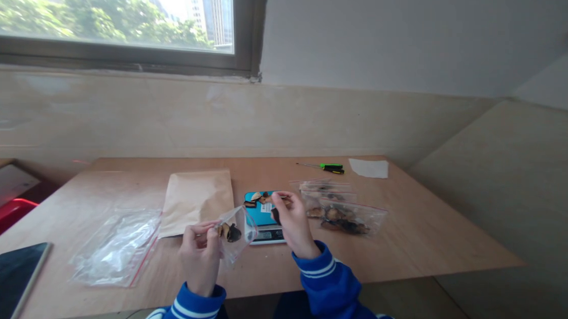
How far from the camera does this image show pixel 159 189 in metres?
0.472

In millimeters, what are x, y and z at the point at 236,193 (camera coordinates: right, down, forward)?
(-154, 144, 508)

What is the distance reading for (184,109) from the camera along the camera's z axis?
0.462 m

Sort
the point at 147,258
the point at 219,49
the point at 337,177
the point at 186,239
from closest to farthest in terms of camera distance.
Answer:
the point at 186,239 → the point at 147,258 → the point at 219,49 → the point at 337,177

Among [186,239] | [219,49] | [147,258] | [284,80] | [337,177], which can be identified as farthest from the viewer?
[337,177]

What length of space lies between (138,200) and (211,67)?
540 millimetres

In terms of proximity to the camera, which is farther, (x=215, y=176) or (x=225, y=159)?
(x=225, y=159)

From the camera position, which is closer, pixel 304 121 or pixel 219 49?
pixel 219 49

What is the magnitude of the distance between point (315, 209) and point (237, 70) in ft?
1.883

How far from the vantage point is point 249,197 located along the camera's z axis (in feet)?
1.532

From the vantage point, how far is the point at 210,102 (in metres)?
0.464

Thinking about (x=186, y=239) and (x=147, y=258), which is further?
(x=147, y=258)

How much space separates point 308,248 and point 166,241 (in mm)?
328

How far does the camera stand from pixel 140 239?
1.134ft

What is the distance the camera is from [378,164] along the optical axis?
2.504 feet

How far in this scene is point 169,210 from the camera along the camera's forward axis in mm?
384

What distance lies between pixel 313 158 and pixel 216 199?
18.43 inches

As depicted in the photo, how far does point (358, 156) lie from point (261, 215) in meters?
0.578

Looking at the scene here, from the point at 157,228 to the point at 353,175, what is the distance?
674 millimetres

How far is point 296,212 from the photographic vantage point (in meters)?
0.306

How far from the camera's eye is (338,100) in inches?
22.11

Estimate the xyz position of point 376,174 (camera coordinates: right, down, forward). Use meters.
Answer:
(0.362, 0.078, 0.703)

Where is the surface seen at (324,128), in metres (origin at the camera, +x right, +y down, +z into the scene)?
(0.149, -0.158, 0.640)
